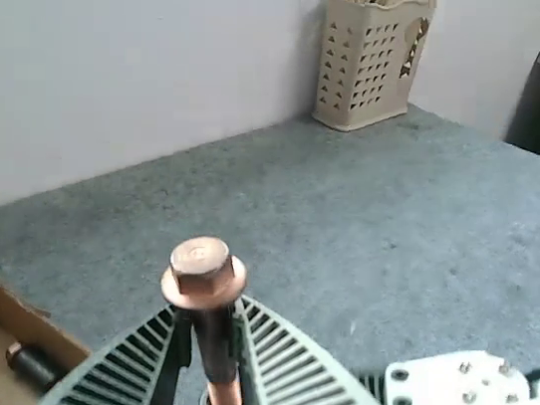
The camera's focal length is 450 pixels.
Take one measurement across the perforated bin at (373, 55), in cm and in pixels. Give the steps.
True span ≈ 13.8 cm
Edge pixels: (320, 57), (417, 69)
Apparent span = √((417 - 320)² + (69 - 57)²) = 98 px
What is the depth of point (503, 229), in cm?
44.1
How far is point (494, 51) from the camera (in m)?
0.806
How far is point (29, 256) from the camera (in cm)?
38.7
